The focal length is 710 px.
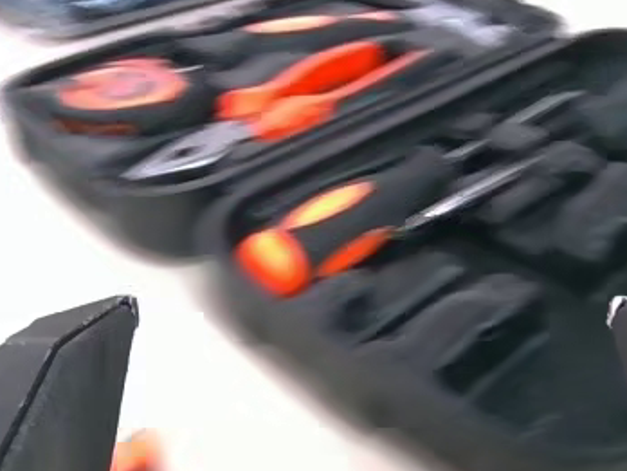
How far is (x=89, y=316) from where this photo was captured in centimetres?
8.9

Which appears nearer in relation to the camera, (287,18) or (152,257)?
(152,257)

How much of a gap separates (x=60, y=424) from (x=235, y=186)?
0.514 ft

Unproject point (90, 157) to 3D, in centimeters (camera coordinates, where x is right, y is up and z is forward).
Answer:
(-7.7, 2.6, 24.8)

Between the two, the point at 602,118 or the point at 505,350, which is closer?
the point at 505,350

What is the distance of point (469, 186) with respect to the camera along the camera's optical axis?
23.3 centimetres

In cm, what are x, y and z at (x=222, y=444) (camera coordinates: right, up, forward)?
(-2.2, -5.0, 16.8)

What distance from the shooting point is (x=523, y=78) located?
11.97 inches

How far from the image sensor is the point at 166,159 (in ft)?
0.822

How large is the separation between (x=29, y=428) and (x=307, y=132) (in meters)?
0.192

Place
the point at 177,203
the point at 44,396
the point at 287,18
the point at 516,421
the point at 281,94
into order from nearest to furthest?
the point at 44,396 → the point at 516,421 → the point at 177,203 → the point at 281,94 → the point at 287,18

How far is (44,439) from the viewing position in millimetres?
68

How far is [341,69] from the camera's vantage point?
315 millimetres

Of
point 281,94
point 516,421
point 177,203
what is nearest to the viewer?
point 516,421

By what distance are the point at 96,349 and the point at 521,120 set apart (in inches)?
8.95

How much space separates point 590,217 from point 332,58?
145 millimetres

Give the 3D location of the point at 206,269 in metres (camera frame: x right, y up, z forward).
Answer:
(-0.034, -0.011, 0.229)

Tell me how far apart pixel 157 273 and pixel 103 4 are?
0.900 feet

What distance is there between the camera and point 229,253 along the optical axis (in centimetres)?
20.1

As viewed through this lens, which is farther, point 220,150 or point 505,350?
point 220,150

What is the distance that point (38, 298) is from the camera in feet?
0.715

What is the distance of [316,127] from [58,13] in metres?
0.253

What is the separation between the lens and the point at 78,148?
255 mm
